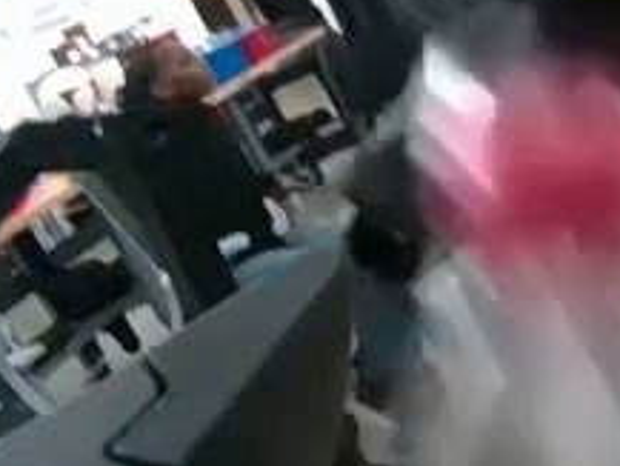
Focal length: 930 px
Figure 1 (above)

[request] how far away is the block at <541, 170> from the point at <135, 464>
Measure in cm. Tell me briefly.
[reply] 8.0 centimeters
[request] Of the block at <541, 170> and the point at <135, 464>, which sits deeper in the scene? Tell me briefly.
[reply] The block at <541, 170> sits farther back.
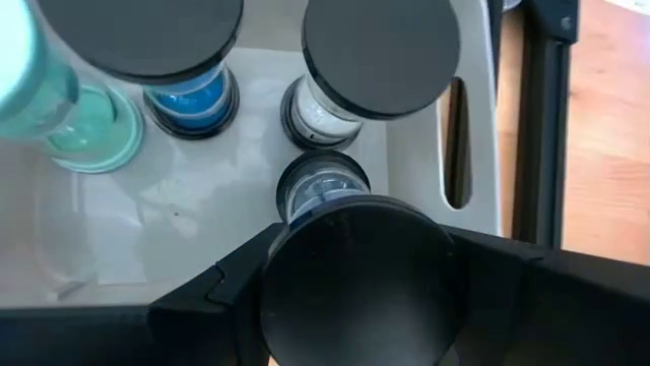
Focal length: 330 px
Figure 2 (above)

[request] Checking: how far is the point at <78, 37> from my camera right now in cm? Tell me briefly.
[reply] It's 7.5 centimeters away.
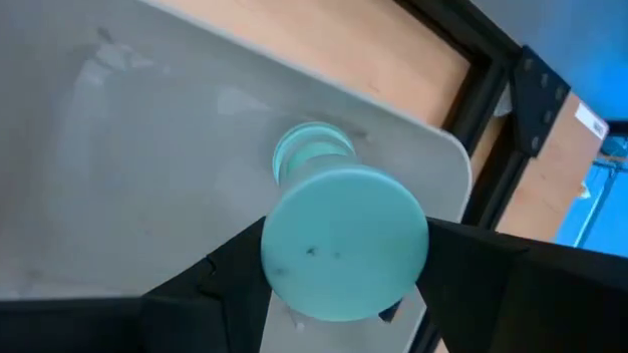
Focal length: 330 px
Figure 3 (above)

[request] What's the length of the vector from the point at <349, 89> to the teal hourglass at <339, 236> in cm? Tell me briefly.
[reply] The distance is about 10.8 centimeters.
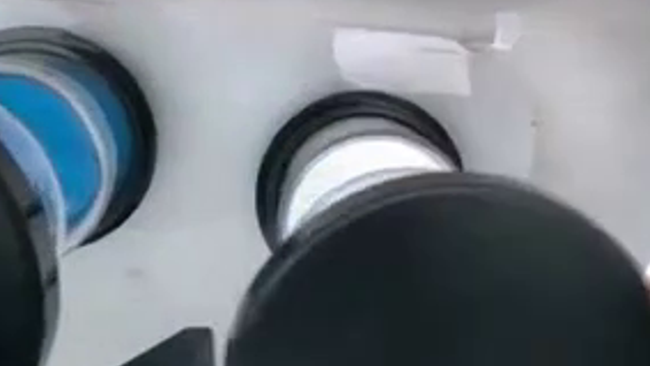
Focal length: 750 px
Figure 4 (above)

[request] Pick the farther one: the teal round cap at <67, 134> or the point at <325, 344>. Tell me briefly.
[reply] The teal round cap at <67, 134>, by depth.
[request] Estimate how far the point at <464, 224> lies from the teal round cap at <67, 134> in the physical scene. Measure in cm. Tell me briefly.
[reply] About 7.2 centimeters apart.
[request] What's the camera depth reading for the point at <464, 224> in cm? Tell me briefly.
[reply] 7.1 centimeters from the camera.
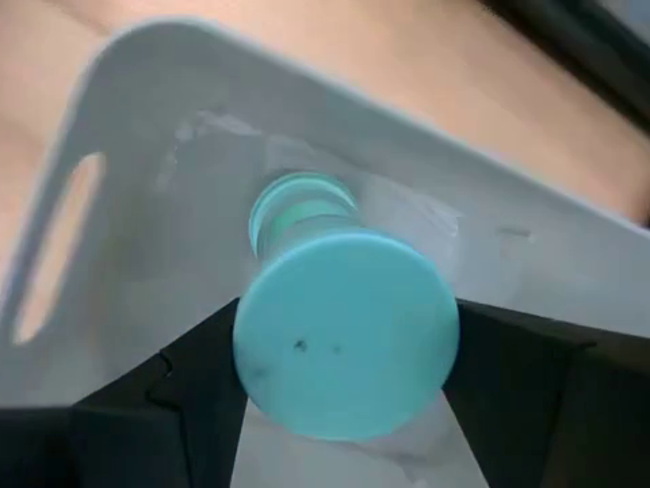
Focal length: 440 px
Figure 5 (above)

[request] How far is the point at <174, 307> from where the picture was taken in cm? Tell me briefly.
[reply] Estimated at 18.9 centimeters.
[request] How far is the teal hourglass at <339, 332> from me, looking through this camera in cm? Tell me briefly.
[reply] Its depth is about 8.4 centimeters.
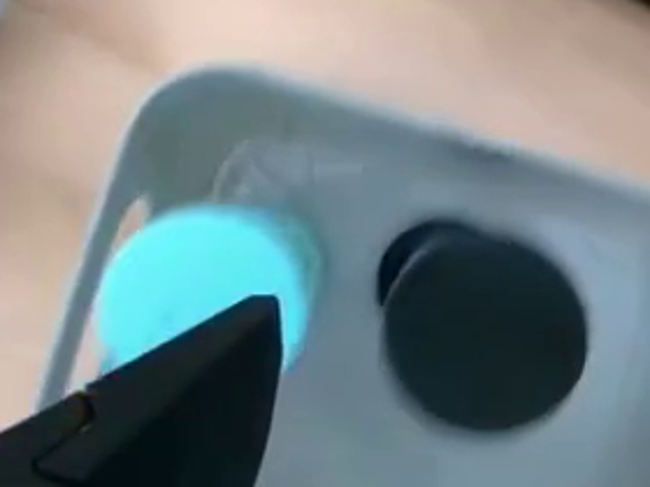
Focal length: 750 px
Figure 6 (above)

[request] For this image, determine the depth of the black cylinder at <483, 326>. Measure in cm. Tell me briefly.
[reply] 16.5 centimeters or so.
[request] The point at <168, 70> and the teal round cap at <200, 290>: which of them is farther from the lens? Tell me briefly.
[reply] I think the point at <168, 70>.
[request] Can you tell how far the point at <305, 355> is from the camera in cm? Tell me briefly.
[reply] That's 26.7 centimeters.
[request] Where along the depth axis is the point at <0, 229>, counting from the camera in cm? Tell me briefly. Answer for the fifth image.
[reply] Somewhere near 17.0 centimeters.
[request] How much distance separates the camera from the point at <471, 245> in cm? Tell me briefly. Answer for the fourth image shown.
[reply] Estimated at 7.2 centimeters.
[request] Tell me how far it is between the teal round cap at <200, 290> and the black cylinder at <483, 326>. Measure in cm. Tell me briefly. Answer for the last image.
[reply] Just about 6.1 centimeters.
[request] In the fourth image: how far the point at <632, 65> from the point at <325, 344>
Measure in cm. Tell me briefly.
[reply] Looks like 9.4 centimeters.
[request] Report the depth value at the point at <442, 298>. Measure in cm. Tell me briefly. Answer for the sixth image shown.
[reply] It's about 16.6 centimeters away.
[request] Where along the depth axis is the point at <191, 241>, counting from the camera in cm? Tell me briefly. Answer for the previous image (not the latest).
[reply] Close to 18.5 centimeters.
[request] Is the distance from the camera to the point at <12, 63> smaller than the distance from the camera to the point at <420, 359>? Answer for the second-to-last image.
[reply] No.
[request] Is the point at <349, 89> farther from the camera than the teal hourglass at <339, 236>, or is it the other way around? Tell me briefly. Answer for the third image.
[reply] It's the point at <349, 89>.
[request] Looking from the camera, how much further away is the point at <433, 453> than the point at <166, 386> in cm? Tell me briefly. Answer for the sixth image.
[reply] 18.6 centimeters behind.
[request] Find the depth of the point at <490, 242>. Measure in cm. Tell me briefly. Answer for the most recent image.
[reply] I'd say 16.6 centimeters.
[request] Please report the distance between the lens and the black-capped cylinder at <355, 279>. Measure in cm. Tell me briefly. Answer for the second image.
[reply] 7.1 centimeters.
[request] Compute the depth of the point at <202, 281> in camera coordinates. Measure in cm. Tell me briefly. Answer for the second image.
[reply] 6.7 centimeters.
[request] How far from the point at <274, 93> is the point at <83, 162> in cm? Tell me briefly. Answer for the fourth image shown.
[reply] Looks like 5.6 centimeters.
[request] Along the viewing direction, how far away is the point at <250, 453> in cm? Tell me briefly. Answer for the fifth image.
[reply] The point at <250, 453> sits about 20.8 centimeters away.
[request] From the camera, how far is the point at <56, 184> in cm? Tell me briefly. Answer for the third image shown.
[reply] I'd estimate 15.9 centimeters.
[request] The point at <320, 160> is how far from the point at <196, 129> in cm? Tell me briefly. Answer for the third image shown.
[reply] It comes to 10.6 centimeters.
